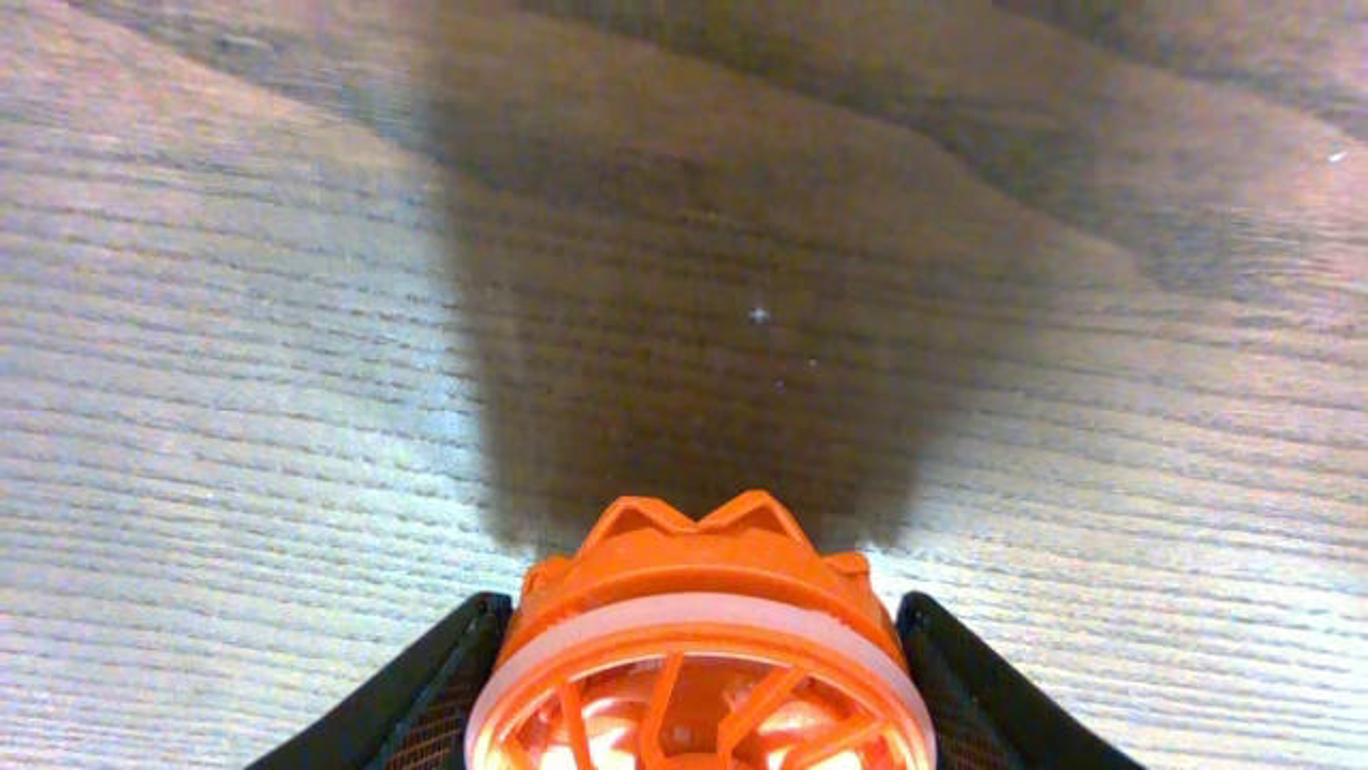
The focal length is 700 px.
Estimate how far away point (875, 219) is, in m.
0.087
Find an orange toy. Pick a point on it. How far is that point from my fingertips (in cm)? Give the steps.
Where the fingertips would meet: pixel (681, 632), depth ≈ 9.5 cm
Orange toy: pixel (700, 655), depth ≈ 7.2 cm
Forward = object depth - fingertip depth = 7.2 - 9.5 = -2.3 cm
Right of the fingertips ≈ 0.2 cm
Down from the fingertips ≈ -0.6 cm
Total distance = sqrt(forward^2 + right^2 + down^2) = sqrt((-2.3)^2 + 0.2^2 + (-0.6)^2) = 2.4 cm
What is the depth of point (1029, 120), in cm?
8.2
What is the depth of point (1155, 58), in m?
0.079
